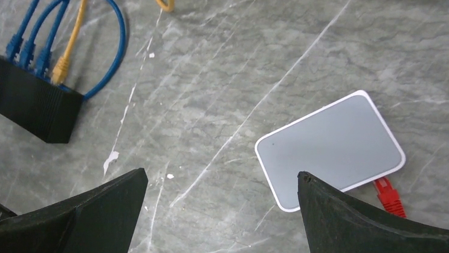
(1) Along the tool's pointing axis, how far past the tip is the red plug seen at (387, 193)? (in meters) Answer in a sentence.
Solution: The along-axis distance from the fingertips to the red plug seen at (387, 193) works out to 0.018m.
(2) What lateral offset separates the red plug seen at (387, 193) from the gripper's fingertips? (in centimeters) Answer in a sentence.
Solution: For the fingers to line up with the red plug seen at (387, 193), the hand should shift 12.7cm to the right.
